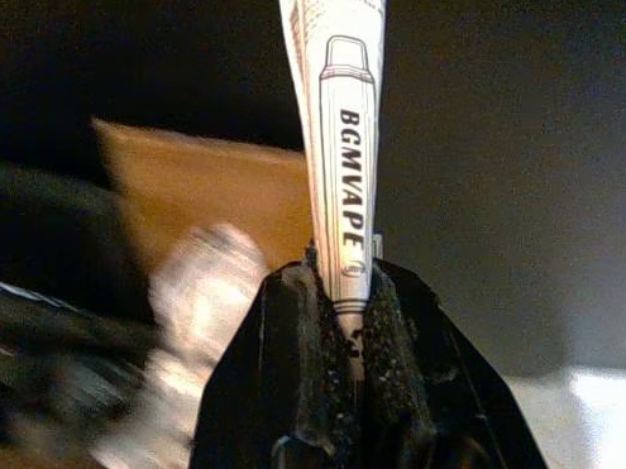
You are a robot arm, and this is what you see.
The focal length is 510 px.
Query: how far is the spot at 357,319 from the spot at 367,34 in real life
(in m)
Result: 0.046 m
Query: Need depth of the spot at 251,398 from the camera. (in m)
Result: 0.063 m
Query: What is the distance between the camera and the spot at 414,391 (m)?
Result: 0.065 m
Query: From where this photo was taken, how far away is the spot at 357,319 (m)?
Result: 0.079 m
